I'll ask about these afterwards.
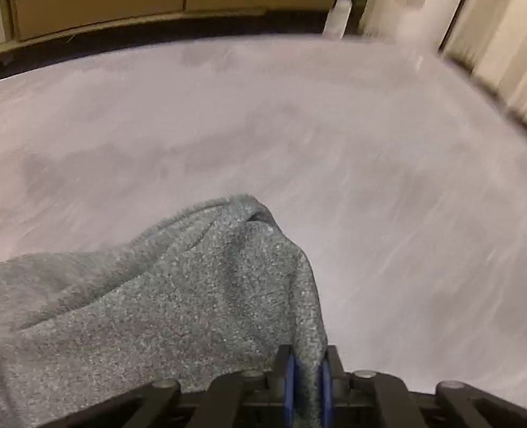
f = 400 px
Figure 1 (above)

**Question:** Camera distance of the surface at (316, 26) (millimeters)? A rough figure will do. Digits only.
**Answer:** 1564

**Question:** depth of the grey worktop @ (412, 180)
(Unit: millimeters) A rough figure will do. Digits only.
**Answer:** 403

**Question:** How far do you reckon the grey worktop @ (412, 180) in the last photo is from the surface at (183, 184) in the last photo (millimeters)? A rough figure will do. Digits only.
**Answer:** 232

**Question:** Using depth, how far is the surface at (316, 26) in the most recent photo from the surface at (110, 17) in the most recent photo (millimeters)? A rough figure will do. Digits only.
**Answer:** 835

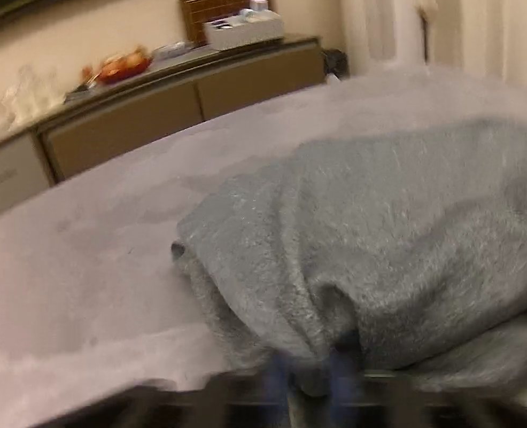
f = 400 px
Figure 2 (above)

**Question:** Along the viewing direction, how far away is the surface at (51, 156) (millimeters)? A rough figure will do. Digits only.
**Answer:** 1313

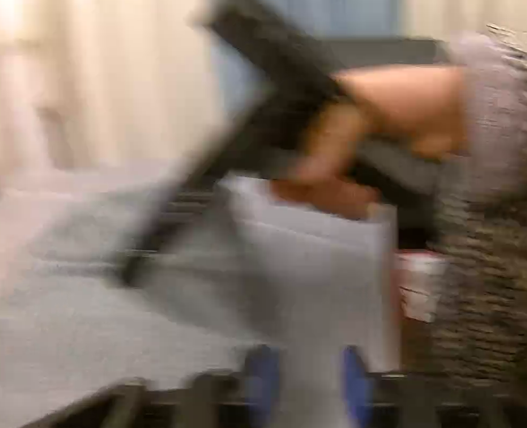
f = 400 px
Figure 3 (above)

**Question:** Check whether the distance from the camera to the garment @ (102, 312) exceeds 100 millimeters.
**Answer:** Yes.

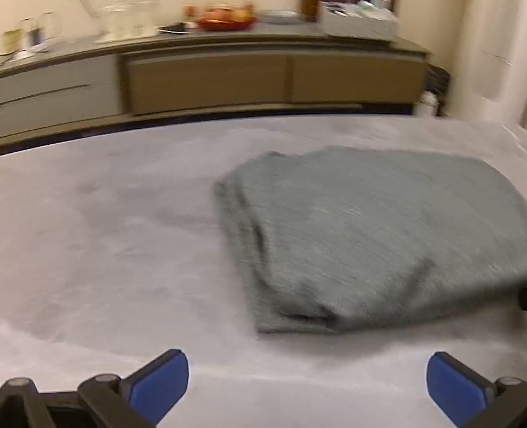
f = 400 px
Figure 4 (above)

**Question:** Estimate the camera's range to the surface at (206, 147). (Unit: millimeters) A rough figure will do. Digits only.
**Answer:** 514

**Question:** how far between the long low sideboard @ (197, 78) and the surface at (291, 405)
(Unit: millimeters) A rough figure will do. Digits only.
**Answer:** 1340

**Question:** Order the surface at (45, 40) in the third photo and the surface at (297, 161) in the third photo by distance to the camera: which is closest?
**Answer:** surface at (297, 161) in the third photo

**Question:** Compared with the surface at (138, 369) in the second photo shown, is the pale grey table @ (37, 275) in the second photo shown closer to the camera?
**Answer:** No.

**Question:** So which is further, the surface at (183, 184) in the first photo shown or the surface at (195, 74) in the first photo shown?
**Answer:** surface at (195, 74) in the first photo shown

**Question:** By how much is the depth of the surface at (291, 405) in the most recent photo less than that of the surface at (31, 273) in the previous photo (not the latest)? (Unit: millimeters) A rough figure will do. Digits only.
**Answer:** 184

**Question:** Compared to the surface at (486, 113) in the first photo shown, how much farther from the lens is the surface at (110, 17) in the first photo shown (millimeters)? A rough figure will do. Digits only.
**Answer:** 637

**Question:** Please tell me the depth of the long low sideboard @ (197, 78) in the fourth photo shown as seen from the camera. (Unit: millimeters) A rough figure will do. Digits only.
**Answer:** 1389

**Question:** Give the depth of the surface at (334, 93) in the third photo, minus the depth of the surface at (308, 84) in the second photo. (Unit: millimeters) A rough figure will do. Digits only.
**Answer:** -1440

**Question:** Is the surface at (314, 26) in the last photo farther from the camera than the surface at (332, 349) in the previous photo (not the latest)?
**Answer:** Yes.

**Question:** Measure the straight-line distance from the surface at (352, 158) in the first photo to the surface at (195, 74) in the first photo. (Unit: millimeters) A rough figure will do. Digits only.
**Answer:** 225

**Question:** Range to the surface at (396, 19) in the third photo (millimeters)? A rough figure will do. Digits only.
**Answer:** 1364

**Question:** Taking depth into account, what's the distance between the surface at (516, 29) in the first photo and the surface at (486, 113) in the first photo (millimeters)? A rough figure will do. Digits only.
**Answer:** 1166

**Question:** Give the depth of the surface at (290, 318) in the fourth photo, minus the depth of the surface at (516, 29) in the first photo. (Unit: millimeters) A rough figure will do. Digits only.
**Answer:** -1011

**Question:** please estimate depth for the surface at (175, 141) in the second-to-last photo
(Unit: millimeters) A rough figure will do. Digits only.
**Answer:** 1699

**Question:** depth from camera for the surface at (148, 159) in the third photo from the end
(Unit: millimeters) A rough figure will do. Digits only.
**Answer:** 578

